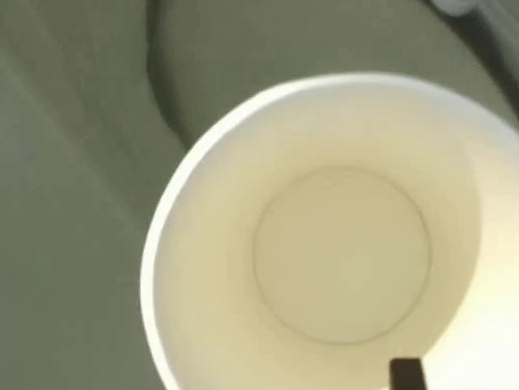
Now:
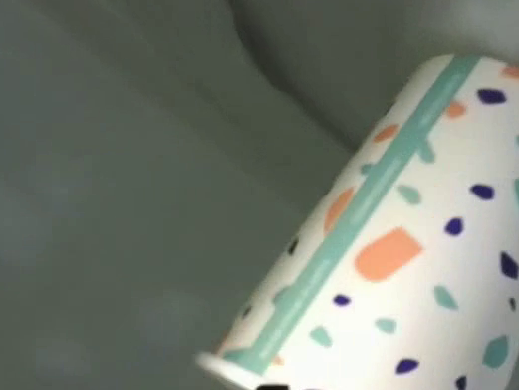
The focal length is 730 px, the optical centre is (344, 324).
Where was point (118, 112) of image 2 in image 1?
[2, 104]
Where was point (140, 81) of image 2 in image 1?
[34, 84]
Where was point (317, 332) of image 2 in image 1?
moved
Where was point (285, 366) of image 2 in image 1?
moved
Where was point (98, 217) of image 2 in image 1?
out of view
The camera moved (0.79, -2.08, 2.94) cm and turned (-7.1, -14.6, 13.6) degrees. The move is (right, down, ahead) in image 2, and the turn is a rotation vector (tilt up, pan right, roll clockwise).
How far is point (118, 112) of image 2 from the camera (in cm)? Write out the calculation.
Same point in image 1: (2, 104)
Lens distortion: small
Without the rotation = (2, 104) rotated by (7.1, 14.6, -13.6) degrees = (150, 89)
Disparity in x = 150 - 118 = 32 px
Pixels from centre = 150 - 344 = -194 px
Depth = (focal length * move right - pixels from centre * move ahead) / disparity = (730 * 0.79 - (-194) * 2.94) / 32 = (576.7 - (-570.36)) / 32 = 1147.06 / 32 = 35.8 cm
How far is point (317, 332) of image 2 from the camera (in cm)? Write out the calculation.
Same point in image 1: it moved, so can't triangulate
Estimated depth ≈ 18.7 cm
